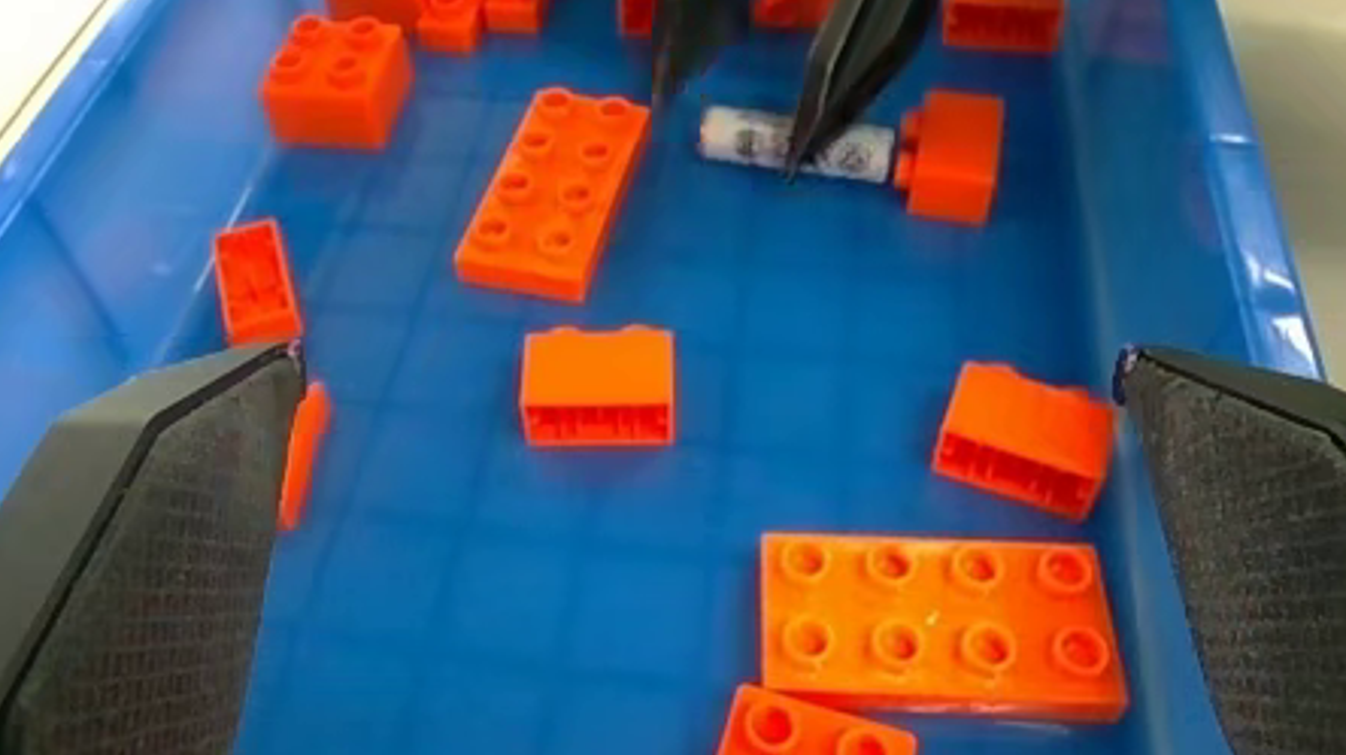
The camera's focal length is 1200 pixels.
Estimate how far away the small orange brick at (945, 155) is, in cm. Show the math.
Real span: about 2.3 cm
Endpoints: (900, 151), (1000, 162)
Span in pixels = sqrt((1000 - 900)^2 + (162 - 151)^2) = 101 px
Depth = focal length * real span / span in pixels = 1200 * 2.3 / 101 = 27.3 cm
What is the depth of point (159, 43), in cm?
26.4
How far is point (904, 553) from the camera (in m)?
0.211
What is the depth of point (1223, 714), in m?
0.086
